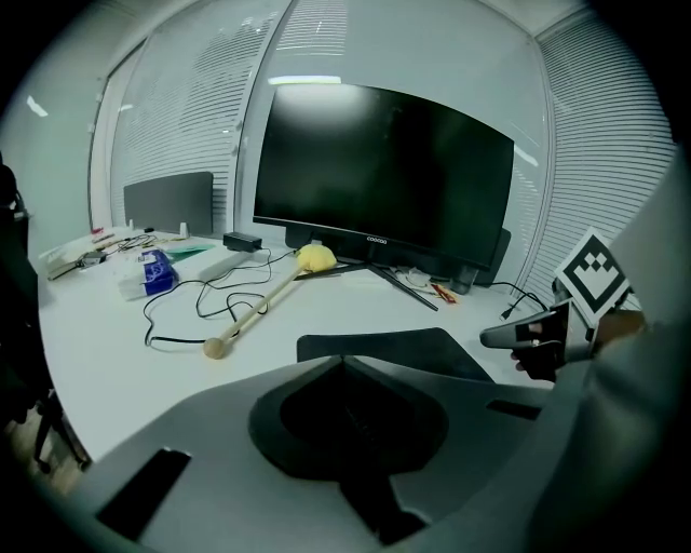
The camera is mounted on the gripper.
How much distance separates the camera from the point at (x=469, y=340)? 24.6cm.
Verify: the point at (x=442, y=362) has smaller depth from the camera than the point at (x=404, y=241). Yes.
Guess how far the point at (x=342, y=239) is from the lens. 48.2cm.
camera to the point at (x=260, y=293) distance pls 27.6cm.
